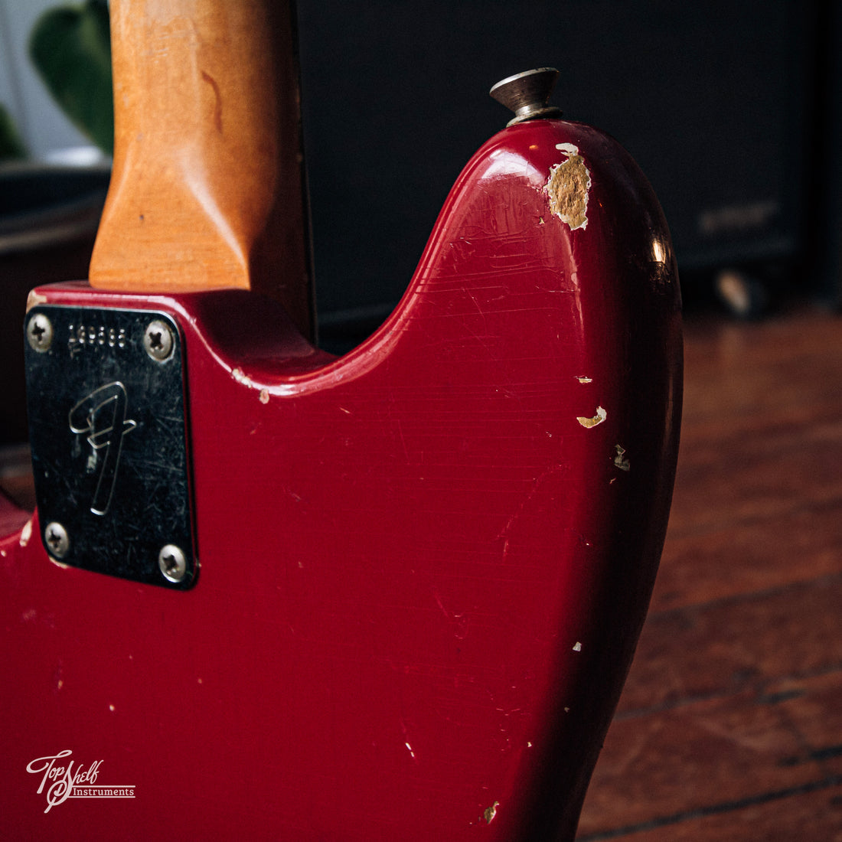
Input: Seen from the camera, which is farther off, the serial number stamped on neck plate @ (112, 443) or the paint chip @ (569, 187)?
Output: the serial number stamped on neck plate
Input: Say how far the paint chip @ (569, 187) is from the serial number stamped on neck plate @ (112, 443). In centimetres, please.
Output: approximately 12.8 cm
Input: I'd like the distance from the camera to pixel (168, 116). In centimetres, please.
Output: approximately 33.7 cm
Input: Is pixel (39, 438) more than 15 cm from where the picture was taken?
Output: yes
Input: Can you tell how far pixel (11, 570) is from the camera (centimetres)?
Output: approximately 33.9 cm
